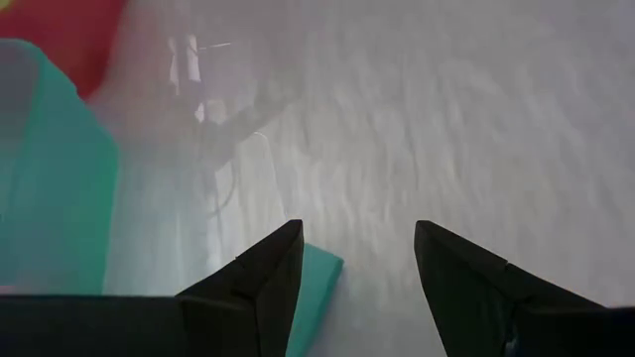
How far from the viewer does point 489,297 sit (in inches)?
2.45

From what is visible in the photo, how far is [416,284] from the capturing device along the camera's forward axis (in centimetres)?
16.8

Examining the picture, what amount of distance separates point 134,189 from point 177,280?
2.36 inches

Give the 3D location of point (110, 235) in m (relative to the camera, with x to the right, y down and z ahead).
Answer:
(-0.115, 0.029, 0.174)

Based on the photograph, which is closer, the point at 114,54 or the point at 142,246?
the point at 142,246

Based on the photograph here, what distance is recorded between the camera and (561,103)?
21.3cm

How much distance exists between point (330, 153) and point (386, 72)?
7.4 cm

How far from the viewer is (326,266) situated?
0.546ft

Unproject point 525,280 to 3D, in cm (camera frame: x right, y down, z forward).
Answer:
(4.2, 2.0, 6.5)

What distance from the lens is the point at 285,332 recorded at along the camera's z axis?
0.085 m

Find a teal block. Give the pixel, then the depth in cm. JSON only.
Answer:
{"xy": [316, 297], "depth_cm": 16.1}

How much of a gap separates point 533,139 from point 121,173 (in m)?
0.254

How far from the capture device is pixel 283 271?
0.262 feet

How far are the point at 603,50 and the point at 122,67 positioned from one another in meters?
0.341

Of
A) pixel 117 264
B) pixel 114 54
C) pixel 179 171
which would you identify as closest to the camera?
pixel 117 264

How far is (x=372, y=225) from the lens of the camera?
0.588 ft

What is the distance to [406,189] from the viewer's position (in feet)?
0.616
